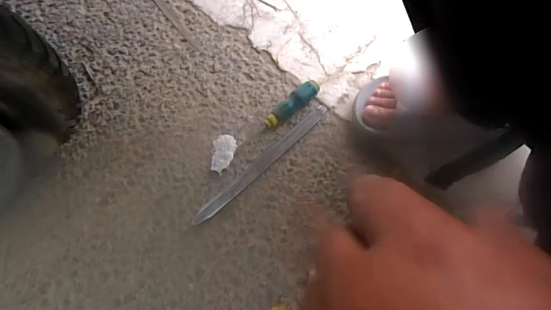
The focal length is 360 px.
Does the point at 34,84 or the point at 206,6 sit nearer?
the point at 34,84

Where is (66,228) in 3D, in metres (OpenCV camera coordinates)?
(-0.305, 0.107, 0.518)

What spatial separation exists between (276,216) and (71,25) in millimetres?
494

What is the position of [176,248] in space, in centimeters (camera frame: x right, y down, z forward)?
(-14.2, 13.4, 50.8)

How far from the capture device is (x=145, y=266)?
1.641 ft

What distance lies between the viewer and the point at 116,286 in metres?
0.490

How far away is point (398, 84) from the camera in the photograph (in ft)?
1.772

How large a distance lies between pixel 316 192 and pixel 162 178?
9.23 inches

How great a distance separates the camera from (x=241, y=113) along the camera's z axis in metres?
0.577

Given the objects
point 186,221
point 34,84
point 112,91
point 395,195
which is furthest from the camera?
point 112,91

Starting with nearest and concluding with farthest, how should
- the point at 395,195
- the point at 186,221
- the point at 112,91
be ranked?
the point at 395,195, the point at 186,221, the point at 112,91

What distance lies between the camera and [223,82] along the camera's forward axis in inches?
23.44

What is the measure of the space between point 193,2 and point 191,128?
0.811ft

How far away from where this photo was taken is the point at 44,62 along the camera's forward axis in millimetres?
373

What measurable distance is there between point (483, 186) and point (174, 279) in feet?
1.494

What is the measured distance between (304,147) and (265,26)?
0.234 meters

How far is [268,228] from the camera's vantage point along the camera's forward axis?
1.699ft

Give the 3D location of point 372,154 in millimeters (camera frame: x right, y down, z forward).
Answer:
(152, -1, 555)

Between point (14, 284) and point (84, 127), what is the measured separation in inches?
9.51

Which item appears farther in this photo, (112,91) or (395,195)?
(112,91)

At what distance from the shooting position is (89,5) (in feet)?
2.110

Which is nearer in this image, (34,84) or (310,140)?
(34,84)

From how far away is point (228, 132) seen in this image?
22.29 inches
